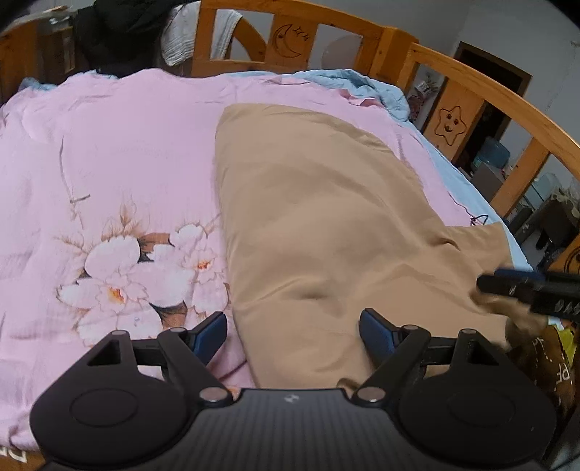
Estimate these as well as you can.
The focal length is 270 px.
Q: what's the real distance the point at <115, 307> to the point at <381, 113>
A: 26.4 inches
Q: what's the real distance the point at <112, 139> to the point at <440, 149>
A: 27.2 inches
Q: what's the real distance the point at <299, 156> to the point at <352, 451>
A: 7.7 inches
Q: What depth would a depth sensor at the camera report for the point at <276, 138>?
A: 8.5 inches
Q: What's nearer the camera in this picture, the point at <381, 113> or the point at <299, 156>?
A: the point at <299, 156>
